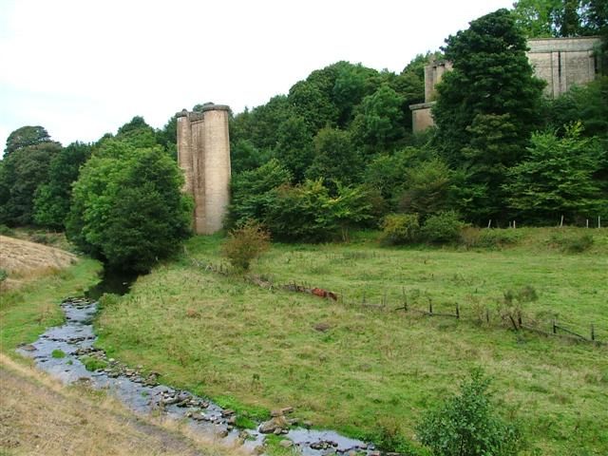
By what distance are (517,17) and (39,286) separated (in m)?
44.7

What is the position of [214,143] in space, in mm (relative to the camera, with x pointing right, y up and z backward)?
(-7942, 7438, -50531)

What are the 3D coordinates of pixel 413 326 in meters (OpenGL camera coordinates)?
(3.96, -3.55, -20.59)

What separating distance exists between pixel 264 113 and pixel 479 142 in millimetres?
30956

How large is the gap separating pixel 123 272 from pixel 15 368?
2627 cm

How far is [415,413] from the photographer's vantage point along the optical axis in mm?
14242

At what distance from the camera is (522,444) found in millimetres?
11656

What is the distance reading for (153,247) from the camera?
134 feet

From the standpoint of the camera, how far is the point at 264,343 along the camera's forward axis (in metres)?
20.1

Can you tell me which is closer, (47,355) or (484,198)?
(47,355)

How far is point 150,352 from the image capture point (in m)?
20.5

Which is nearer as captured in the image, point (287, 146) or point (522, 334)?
point (522, 334)

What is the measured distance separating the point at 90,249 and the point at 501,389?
139 ft

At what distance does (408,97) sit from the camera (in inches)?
2163

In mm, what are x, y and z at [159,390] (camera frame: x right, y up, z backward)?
(-4351, -4894, -17156)

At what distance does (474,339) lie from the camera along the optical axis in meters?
18.8

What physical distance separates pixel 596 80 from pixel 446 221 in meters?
15.6

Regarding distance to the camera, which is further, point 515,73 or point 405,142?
point 405,142

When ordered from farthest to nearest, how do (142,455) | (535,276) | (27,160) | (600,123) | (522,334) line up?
(27,160)
(600,123)
(535,276)
(522,334)
(142,455)

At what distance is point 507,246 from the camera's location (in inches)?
1284

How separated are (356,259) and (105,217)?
21491 mm

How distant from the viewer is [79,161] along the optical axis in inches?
2591

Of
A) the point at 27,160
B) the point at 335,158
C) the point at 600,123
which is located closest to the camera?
the point at 600,123
